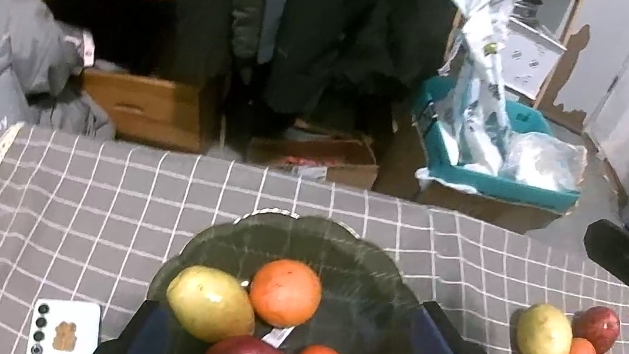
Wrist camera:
<question>To make the large orange @ (286, 289) bump the white phone by a sideways shove, should the shove go leftward or rightward, as the camera sees it? Format: JSON</question>
<answer>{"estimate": "leftward"}</answer>
<question>Turned upside down by a half turn, would the image show the white phone in its right half? Format: JSON</question>
<answer>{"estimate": "yes"}</answer>
